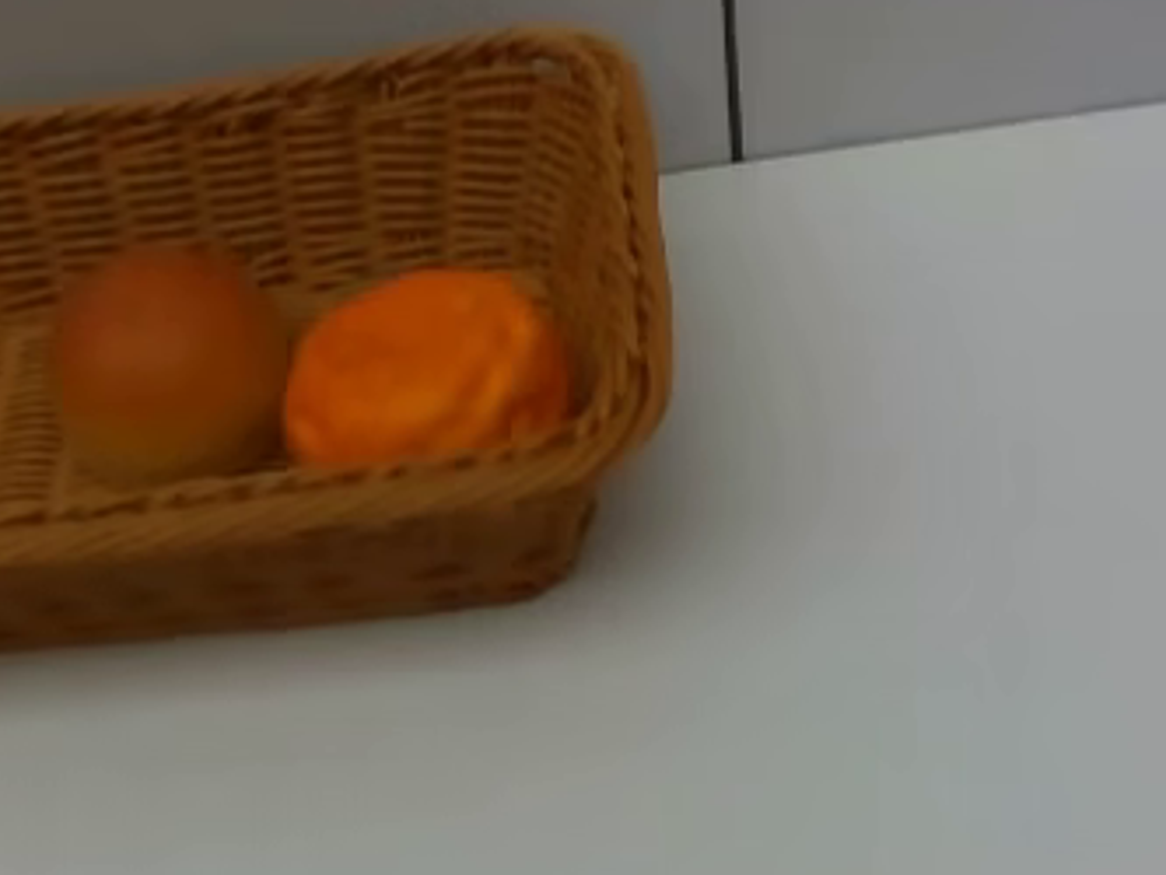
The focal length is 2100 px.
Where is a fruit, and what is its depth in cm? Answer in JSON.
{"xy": [442, 362], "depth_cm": 51.4}
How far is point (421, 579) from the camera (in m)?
0.528
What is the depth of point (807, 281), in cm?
61.6
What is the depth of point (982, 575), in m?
0.526
